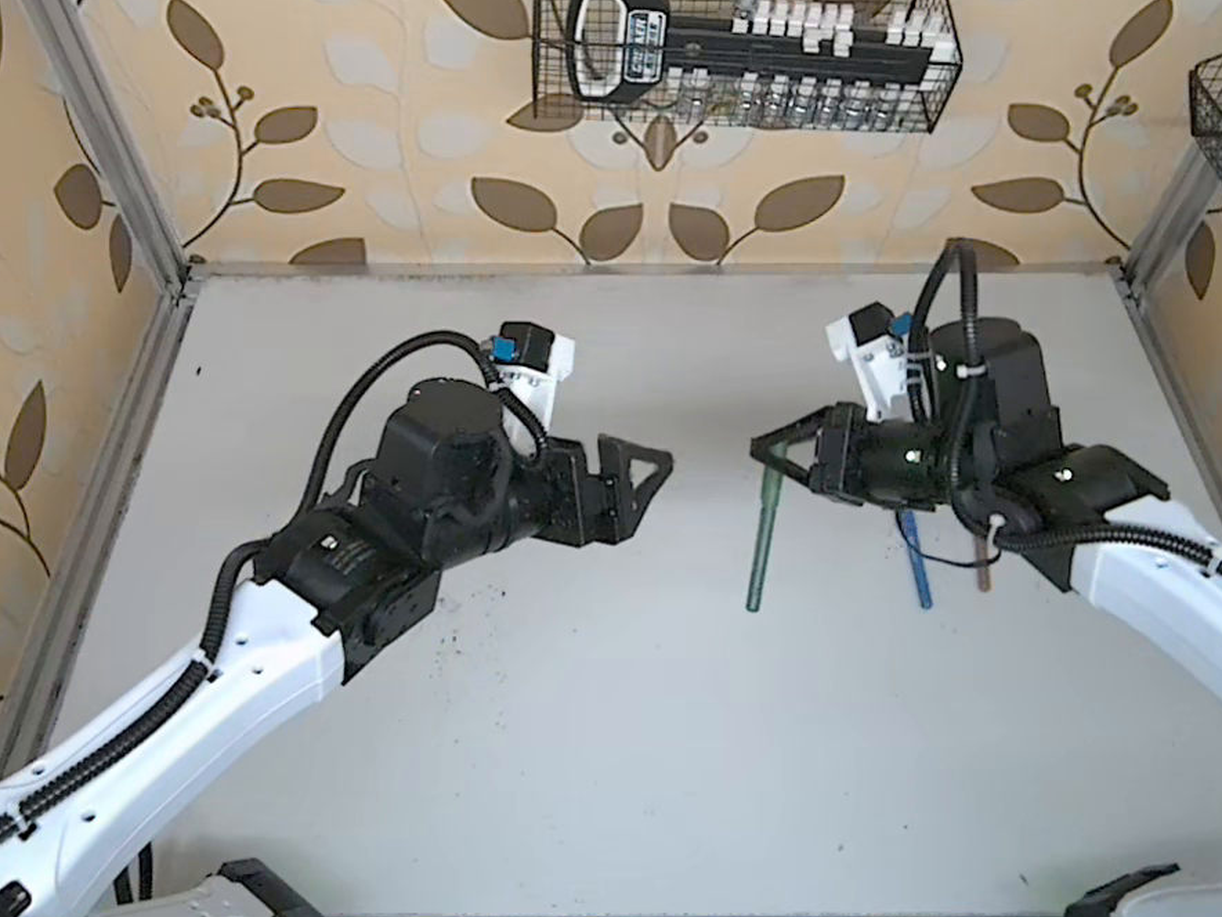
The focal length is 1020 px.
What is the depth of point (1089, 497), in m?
0.582
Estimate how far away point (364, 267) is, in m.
1.260
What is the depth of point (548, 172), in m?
1.146
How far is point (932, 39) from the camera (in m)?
0.834
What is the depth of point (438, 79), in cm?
104.9
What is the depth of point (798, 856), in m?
0.822
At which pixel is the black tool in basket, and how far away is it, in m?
(626, 40), 0.847 m
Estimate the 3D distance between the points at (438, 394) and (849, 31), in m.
0.484
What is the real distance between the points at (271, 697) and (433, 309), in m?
0.740
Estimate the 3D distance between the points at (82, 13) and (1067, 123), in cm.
102.7
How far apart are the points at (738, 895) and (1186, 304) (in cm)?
85.4
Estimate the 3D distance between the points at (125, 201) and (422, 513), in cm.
78.7
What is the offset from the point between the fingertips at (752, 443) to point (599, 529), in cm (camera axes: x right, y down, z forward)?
-12.2, 4.7, -13.5
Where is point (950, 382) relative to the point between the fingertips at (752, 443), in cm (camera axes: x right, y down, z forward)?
9.8, -5.0, -16.8
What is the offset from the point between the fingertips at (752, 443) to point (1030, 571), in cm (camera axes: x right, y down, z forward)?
13.7, 6.4, -19.4
